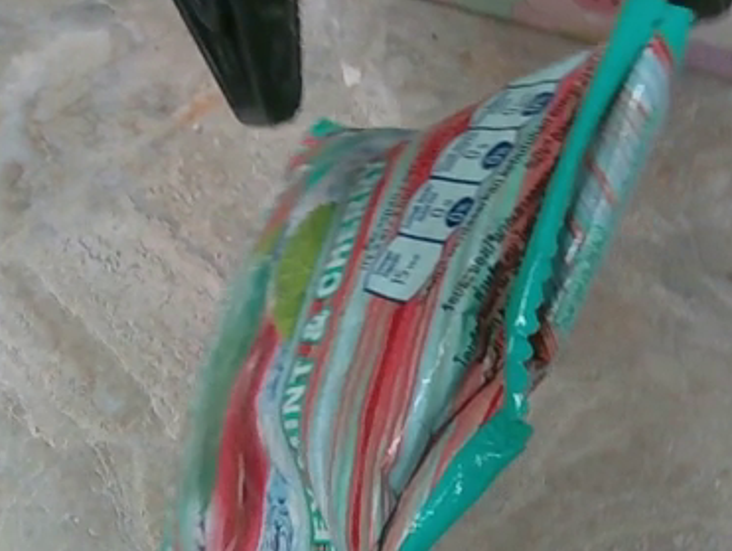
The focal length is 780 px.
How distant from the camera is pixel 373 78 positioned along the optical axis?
1.156 ft

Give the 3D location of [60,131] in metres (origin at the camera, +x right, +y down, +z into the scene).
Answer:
(-0.125, -0.059, 0.316)

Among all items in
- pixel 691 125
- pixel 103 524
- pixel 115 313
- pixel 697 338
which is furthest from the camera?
pixel 691 125

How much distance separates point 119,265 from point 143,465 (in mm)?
78

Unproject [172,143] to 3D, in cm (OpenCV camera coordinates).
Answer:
(-8.0, -5.4, 32.2)

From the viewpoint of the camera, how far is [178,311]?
292mm

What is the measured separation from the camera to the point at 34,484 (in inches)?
10.16

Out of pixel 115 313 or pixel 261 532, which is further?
pixel 115 313

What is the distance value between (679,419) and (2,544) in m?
0.256

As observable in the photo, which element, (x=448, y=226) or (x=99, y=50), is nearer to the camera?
(x=448, y=226)

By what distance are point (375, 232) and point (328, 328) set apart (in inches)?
0.60

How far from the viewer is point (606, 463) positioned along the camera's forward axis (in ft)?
0.967

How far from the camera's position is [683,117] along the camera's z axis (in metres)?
0.372

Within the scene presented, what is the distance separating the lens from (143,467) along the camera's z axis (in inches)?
10.49

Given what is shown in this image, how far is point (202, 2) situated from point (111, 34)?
0.272m

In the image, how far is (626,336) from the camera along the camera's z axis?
12.56 inches

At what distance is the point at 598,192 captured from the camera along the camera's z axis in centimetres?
8.7

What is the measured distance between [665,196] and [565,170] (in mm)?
287

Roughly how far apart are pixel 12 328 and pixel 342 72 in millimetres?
177

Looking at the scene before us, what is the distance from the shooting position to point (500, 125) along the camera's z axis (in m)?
0.101

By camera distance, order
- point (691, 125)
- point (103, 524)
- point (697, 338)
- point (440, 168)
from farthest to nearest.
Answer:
1. point (691, 125)
2. point (697, 338)
3. point (103, 524)
4. point (440, 168)

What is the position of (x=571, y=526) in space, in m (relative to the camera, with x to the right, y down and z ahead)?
(0.076, 0.093, 0.282)

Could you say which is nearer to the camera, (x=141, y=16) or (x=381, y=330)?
(x=381, y=330)
